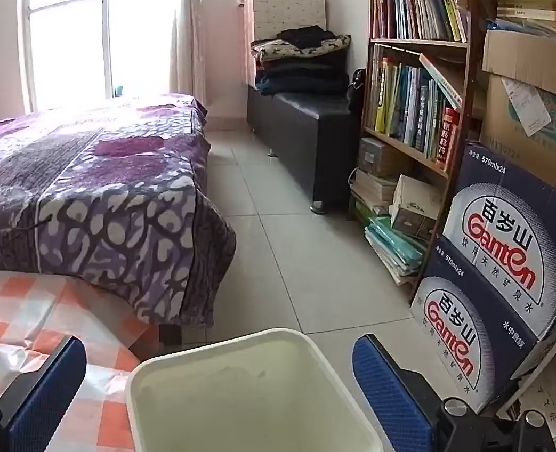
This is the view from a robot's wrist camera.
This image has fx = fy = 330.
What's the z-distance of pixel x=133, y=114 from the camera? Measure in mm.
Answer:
1096 mm.
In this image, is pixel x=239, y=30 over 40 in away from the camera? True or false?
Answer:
True.
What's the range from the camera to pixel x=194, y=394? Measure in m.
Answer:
0.371 m.
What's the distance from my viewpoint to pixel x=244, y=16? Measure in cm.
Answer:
185.4 cm.
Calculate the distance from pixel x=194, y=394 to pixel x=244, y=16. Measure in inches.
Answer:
86.0 in.
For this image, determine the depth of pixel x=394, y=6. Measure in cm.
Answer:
80.5 cm.
